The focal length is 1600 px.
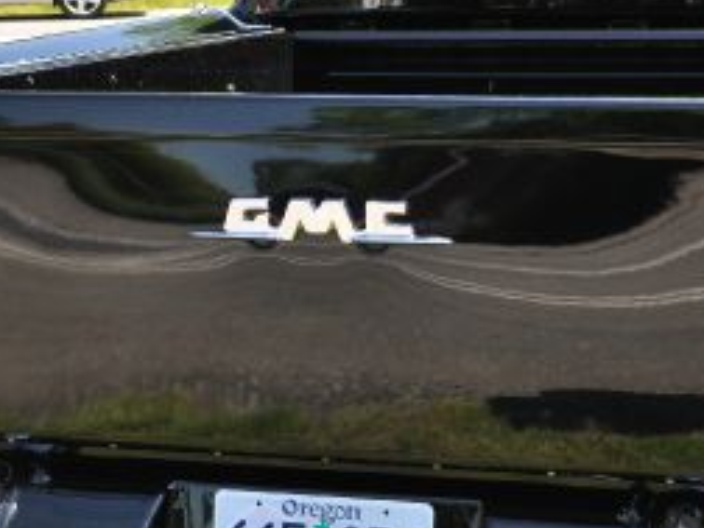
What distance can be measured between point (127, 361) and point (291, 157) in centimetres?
45

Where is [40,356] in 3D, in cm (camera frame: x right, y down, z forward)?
(-51, 15, 265)

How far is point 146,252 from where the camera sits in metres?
2.57

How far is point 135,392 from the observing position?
2.62 m

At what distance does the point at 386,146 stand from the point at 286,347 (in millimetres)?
363

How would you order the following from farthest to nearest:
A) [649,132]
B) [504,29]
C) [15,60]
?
1. [504,29]
2. [15,60]
3. [649,132]

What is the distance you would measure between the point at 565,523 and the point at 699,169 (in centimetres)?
58

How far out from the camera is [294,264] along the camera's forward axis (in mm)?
2496

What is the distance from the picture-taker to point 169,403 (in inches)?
103

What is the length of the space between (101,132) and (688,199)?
919 millimetres

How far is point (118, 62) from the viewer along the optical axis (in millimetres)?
3567

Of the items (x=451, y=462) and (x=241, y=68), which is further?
(x=241, y=68)

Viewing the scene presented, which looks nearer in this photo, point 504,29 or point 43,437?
point 43,437

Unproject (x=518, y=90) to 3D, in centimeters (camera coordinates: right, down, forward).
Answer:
(43, -45, 416)

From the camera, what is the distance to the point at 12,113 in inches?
101

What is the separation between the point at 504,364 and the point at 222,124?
1.87 ft

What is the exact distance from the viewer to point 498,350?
95.9 inches

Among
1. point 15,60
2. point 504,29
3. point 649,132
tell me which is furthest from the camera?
point 504,29

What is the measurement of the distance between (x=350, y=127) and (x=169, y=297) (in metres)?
0.42

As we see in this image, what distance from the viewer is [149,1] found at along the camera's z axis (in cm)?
2247

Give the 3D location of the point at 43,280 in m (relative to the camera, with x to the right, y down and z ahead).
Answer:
(-0.51, 0.03, 2.64)

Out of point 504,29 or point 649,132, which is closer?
point 649,132

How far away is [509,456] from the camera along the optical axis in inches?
97.9
